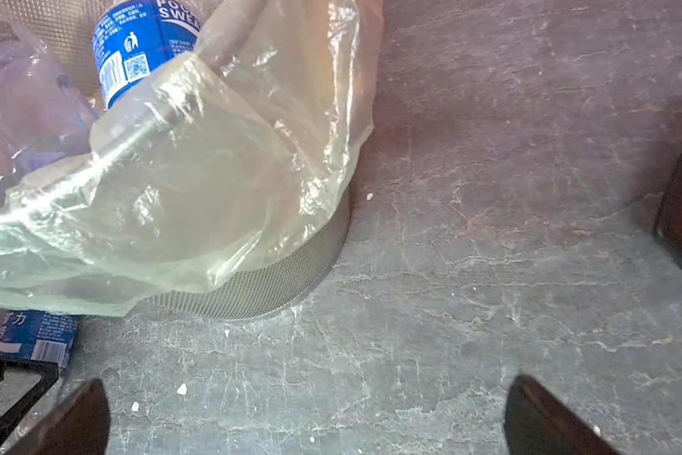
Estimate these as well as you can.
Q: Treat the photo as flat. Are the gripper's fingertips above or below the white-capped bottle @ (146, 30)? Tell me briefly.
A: In the photo, the gripper's fingertips are below the white-capped bottle @ (146, 30).
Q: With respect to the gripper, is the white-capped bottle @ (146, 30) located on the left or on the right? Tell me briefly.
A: The side of the gripper that the white-capped bottle @ (146, 30) is on is the left.
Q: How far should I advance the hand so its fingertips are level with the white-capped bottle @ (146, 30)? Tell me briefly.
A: The axial distance from the jaws to the white-capped bottle @ (146, 30) is 16.3 centimetres.
